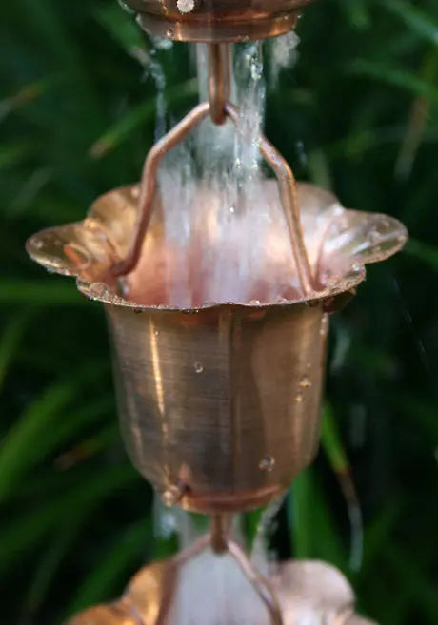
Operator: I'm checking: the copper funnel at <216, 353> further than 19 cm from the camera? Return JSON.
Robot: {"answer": true}
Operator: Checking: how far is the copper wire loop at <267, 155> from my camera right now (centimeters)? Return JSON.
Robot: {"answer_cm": 37.1}
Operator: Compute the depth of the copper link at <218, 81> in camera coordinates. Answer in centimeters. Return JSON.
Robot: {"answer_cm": 36.7}
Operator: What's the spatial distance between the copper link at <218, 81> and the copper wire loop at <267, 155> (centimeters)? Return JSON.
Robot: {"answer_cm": 2.4}
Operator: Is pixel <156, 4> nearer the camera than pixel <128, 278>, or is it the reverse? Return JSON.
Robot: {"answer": "pixel <156, 4>"}
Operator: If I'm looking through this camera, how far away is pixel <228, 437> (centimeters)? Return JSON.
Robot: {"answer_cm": 38.2}
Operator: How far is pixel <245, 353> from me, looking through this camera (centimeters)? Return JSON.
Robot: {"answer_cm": 37.0}
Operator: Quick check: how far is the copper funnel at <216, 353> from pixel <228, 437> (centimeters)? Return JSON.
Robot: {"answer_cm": 2.8}
